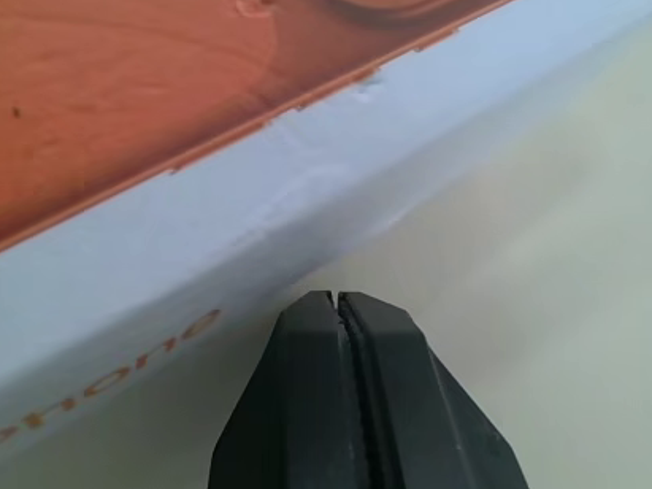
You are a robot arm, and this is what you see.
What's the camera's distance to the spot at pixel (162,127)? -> ~0.068 m
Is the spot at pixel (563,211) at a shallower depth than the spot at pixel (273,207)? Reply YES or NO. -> NO
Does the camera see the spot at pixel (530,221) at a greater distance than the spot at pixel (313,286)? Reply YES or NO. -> YES
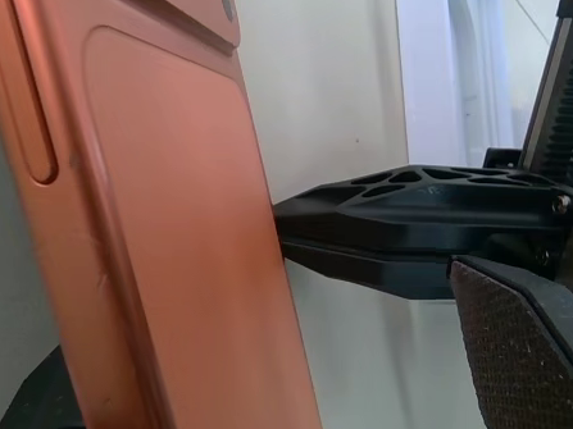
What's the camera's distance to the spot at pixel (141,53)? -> ~0.069 m
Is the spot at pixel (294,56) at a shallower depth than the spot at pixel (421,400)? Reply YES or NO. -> YES
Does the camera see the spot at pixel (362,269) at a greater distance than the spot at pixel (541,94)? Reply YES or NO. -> NO
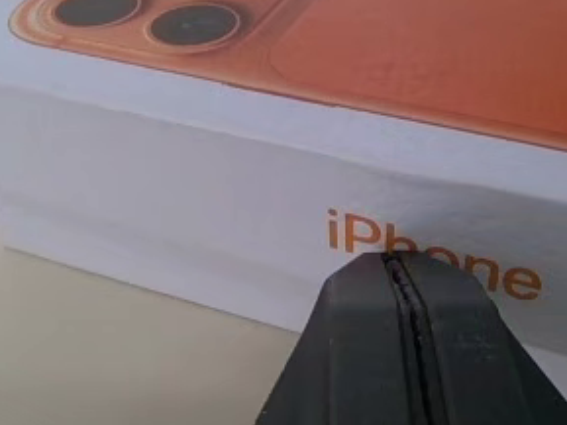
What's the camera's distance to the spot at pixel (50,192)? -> ~0.132 m
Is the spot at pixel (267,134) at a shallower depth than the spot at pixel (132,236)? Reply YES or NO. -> YES
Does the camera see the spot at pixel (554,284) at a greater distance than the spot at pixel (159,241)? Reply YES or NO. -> NO
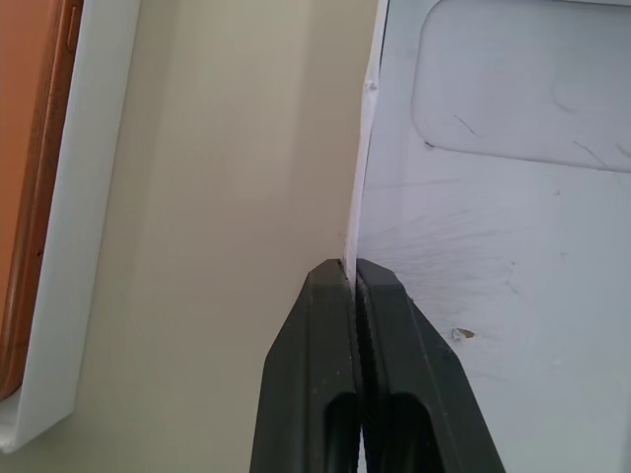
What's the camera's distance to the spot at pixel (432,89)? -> ~0.106 m
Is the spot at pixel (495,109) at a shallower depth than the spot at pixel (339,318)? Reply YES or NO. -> NO
